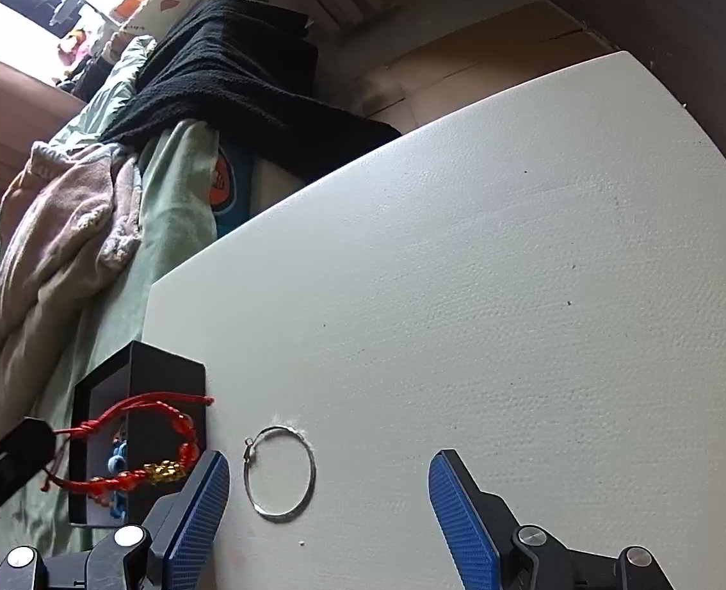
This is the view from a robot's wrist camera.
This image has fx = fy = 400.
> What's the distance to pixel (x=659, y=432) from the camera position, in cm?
10.7 cm
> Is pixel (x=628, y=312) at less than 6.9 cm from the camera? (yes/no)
no
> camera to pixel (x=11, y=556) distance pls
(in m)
0.044 m
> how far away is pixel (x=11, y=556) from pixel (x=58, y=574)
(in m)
0.013 m
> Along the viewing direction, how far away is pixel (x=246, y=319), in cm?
24.6 cm
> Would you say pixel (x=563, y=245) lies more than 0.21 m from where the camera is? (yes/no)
no
